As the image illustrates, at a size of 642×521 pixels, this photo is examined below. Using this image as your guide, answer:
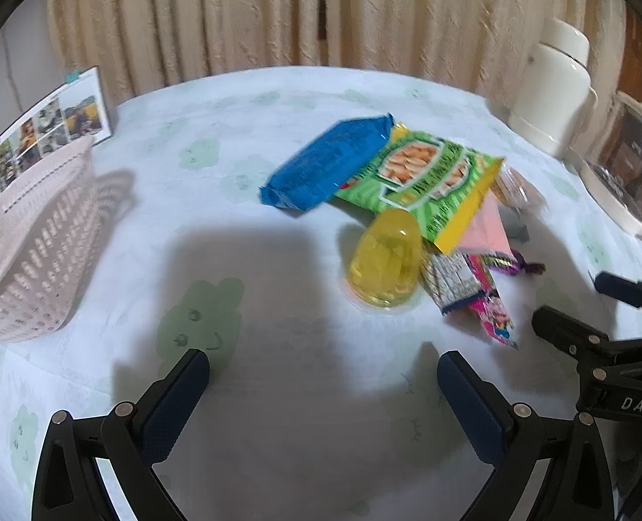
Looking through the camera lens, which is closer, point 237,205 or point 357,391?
point 357,391

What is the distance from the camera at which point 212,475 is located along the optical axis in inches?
3.03

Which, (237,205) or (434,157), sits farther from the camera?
(237,205)

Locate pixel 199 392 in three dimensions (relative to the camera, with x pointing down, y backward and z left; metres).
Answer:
(0.054, -0.093, 0.050)

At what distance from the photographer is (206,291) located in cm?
13.3

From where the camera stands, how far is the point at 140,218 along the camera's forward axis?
0.565 feet

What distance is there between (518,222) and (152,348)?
243 mm

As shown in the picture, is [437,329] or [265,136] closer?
[437,329]

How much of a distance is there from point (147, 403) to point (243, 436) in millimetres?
44

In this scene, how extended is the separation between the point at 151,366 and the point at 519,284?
21.5 centimetres

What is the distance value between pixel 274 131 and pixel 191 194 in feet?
0.387

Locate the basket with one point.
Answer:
[28, 256]

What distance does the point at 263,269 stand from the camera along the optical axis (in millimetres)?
143

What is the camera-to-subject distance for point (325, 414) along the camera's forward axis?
0.319 ft

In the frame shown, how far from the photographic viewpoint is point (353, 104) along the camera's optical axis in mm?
313

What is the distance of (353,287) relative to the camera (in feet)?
0.446

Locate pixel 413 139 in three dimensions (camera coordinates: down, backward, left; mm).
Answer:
(-82, -162, -62)

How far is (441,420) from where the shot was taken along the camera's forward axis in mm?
94

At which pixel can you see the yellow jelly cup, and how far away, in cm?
[385,259], 11.5 cm
